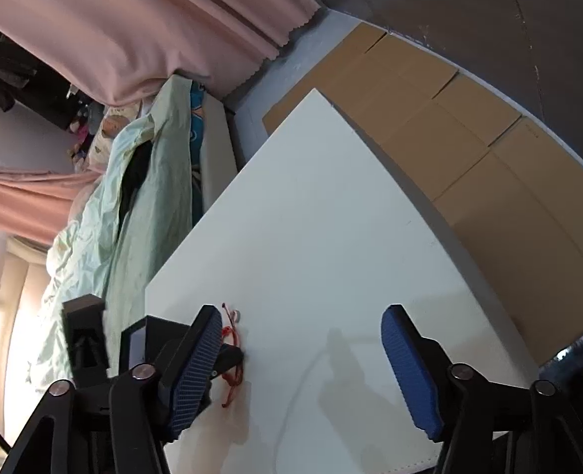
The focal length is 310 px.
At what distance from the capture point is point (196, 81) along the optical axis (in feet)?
4.85

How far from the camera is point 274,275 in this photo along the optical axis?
27.6cm

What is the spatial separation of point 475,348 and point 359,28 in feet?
4.59

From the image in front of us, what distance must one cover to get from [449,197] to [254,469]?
24.77 inches

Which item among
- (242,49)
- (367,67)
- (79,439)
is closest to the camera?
(79,439)

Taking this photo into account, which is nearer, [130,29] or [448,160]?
[448,160]

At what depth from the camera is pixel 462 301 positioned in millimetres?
146

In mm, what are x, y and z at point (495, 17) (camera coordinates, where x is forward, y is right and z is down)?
(351, 365, -394)

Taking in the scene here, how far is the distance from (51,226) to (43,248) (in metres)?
0.35

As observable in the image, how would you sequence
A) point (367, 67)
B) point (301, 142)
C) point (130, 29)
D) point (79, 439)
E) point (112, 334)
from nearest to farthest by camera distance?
point (79, 439) < point (301, 142) < point (112, 334) < point (367, 67) < point (130, 29)

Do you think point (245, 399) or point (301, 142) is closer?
point (245, 399)

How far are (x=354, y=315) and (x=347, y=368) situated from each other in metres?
0.04

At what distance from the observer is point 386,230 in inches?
7.90

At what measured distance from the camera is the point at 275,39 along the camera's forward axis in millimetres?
1402

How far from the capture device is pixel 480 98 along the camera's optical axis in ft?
2.02

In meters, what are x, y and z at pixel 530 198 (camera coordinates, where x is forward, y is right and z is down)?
(0.474, 0.476, -0.076)

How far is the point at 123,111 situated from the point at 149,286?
1.58m

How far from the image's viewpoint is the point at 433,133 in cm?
70.0

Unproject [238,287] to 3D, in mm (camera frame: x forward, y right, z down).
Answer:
(310, -55, 52)

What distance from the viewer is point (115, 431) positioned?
5.2 centimetres

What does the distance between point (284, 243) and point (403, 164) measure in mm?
581

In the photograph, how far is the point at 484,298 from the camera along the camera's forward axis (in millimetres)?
155

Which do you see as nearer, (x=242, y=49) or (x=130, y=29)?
(x=130, y=29)
